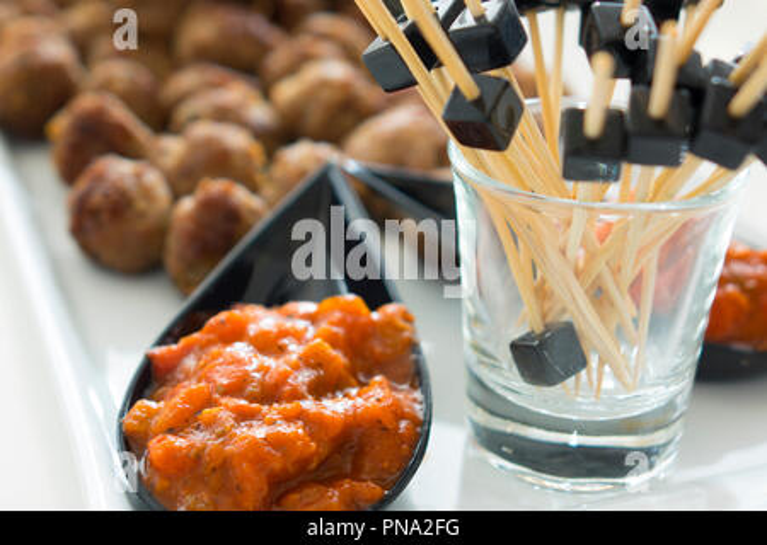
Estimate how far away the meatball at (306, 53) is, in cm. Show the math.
Edges: (260, 75), (337, 45)
Real size ≈ 3.0 cm
Apparent size = sqrt((337 - 260)^2 + (75 - 45)^2) = 83 px
Focal length ≈ 1070 px
Distance = focal length * real size / apparent size = 1070 * 3.0 / 83 = 38.7 cm
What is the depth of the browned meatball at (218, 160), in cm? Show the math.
Edges: (156, 159), (266, 159)
Real size ≈ 3.1 cm
Apparent size = 266 - 156 = 110 px
Distance = focal length * real size / apparent size = 1070 * 3.1 / 110 = 30.2 cm
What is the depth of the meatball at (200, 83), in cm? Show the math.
Edges: (160, 101), (254, 81)
Real size ≈ 3.3 cm
Apparent size = sqrt((254 - 160)^2 + (101 - 81)^2) = 96 px
Distance = focal length * real size / apparent size = 1070 * 3.3 / 96 = 36.8 cm
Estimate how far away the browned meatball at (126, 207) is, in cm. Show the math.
Edges: (119, 157), (120, 273)
Real size ≈ 3.1 cm
Apparent size = sqrt((120 - 119)^2 + (273 - 157)^2) = 116 px
Distance = focal length * real size / apparent size = 1070 * 3.1 / 116 = 28.6 cm
